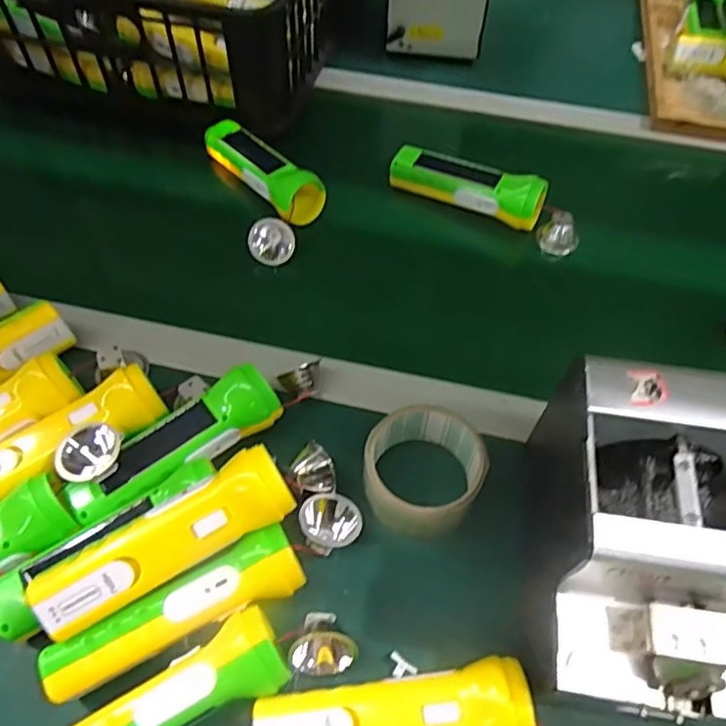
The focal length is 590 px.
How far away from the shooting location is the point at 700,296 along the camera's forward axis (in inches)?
40.99

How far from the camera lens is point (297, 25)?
0.68 metres

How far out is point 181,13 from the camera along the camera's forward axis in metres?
0.62

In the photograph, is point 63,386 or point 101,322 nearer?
point 63,386

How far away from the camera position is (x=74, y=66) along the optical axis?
69.8cm

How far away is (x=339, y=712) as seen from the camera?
1.125 feet

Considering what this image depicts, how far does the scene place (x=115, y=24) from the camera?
0.65 meters

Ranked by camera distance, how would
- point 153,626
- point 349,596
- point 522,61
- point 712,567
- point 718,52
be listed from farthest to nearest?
point 522,61 → point 718,52 → point 349,596 → point 153,626 → point 712,567

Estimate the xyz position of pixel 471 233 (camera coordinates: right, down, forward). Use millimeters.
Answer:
(120, -143, 658)

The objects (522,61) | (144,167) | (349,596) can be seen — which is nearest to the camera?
(349,596)

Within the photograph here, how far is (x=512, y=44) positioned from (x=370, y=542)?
901 millimetres

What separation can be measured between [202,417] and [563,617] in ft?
0.93

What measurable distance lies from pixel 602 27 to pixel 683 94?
43.7cm

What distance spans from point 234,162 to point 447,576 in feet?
1.55

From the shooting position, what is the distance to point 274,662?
0.35 meters

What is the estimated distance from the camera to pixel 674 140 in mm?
736

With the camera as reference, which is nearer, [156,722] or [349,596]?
[156,722]

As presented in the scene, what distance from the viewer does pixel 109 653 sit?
0.36 m

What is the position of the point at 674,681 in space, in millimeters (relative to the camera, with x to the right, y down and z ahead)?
(167, 171, 309)

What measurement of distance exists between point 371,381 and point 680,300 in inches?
30.79

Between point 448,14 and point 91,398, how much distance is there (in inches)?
25.19

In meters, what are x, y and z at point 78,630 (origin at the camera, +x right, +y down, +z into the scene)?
(-0.173, 0.163, 0.354)

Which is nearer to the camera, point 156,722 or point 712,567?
point 712,567
